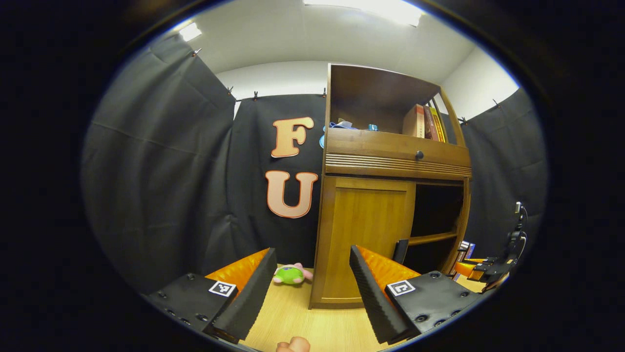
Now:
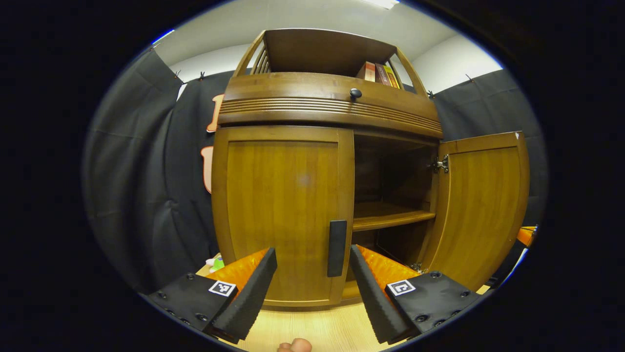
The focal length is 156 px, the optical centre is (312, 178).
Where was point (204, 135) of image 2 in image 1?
[267, 159]
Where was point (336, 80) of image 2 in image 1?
[406, 141]
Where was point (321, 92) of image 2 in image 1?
[397, 152]
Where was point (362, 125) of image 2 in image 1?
[421, 178]
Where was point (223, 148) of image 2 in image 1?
[332, 192]
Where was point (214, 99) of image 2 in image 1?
[274, 123]
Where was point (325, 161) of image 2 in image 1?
[398, 203]
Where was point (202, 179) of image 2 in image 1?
[266, 199]
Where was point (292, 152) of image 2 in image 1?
[380, 197]
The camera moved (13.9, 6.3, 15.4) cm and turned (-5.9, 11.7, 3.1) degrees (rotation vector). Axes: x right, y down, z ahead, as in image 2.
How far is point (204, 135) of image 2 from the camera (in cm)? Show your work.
Match in image 1: (267, 159)
Lens distortion: too large to triangulate
Depth ≈ 72.1 cm
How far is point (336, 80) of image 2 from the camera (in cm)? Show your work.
Match in image 1: (406, 141)
Lens distortion: too large to triangulate
Depth ≈ 28.3 cm
